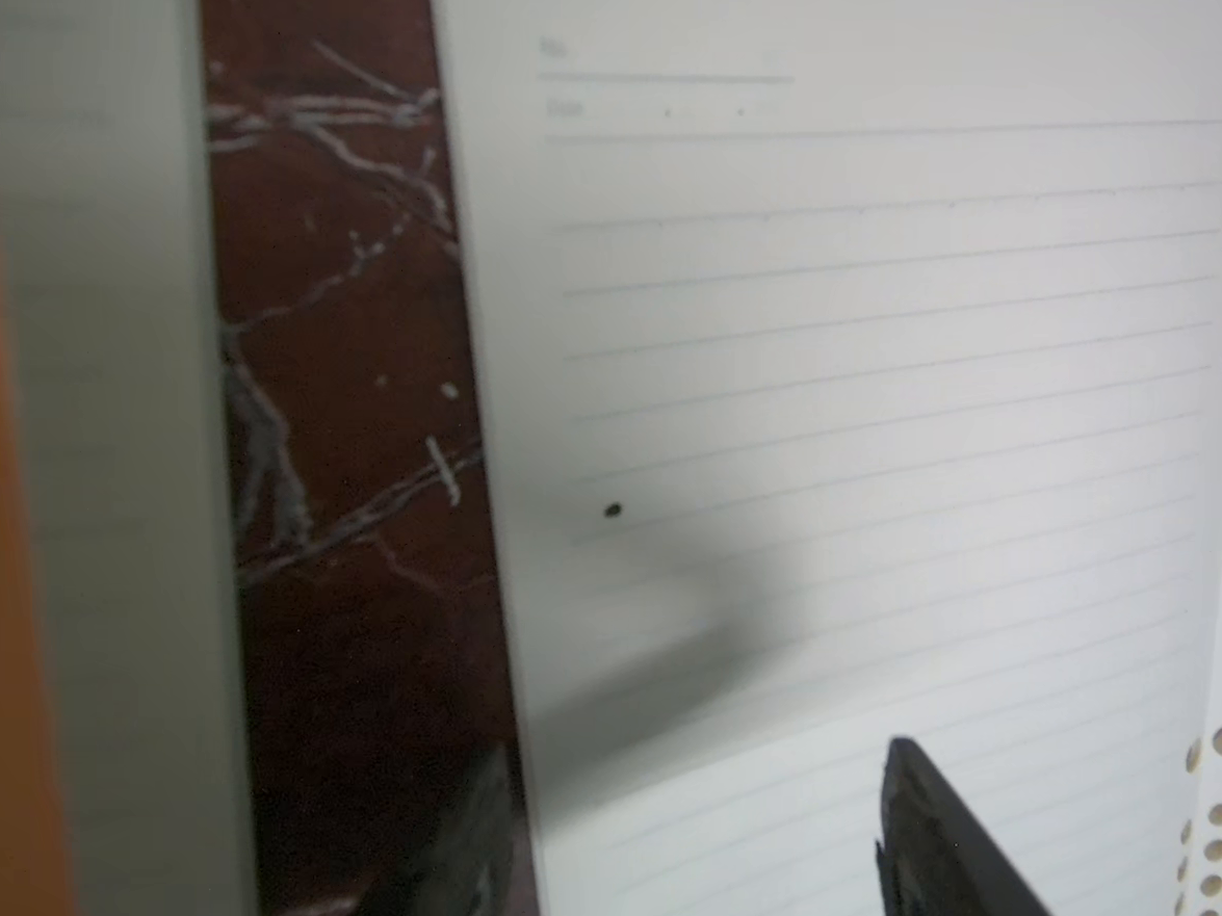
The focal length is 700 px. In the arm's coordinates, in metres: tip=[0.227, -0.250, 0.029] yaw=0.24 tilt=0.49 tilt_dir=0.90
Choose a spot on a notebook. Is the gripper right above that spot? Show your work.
Notebook: pixel (1024, 391)
Going straight down, the gripper lands at: (655, 703)
Offset right in the picture ≈ 0.069 m
Offset up in the picture ≈ 0.042 m
Picture right, in the arm's axes = (cos(yaw), sin(yaw)) = (cos(0.24), sin(0.24)) = (0.971, 0.238)
Picture up, in the arm's axes = (-sin(yaw), cos(yaw)) = (-0.238, 0.971)
Move = offset right × picture right + offset up × picture up = 0.069 × (0.971, 0.238) + 0.042 × (-0.238, 0.971) = (0.057, 0.057) m
Target = tip + move = (0.227, -0.250) + (0.057, 0.057) = (0.284, -0.193) m
Distance to move = √(0.057² + 0.057²) = 0.081 m
Lined up (within 0.02 m)? 0.081 ≥ 0.02, so no
